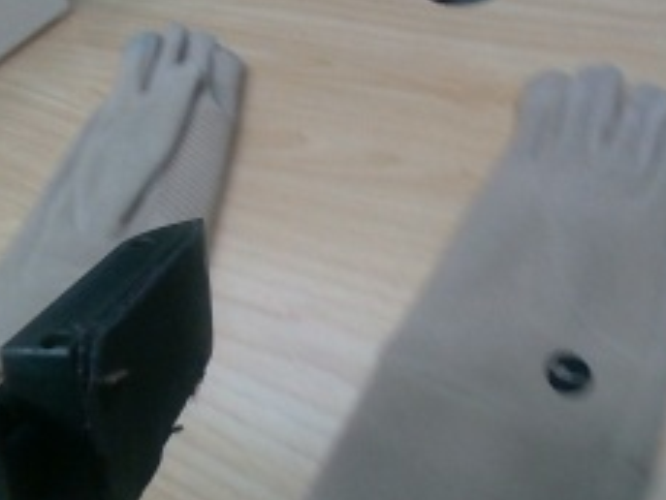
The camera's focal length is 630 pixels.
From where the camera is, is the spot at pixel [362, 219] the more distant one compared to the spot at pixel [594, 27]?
No.
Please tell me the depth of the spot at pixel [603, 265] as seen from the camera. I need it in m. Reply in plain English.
Along the camera's viewing axis, the spot at pixel [603, 265] is 0.218m out.
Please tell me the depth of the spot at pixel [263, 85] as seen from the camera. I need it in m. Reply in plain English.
The spot at pixel [263, 85] has a depth from the camera of 0.348m.
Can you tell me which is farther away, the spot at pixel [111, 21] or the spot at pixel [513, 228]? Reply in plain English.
Of the spot at pixel [111, 21] and the spot at pixel [513, 228], the camera is farther from the spot at pixel [111, 21].
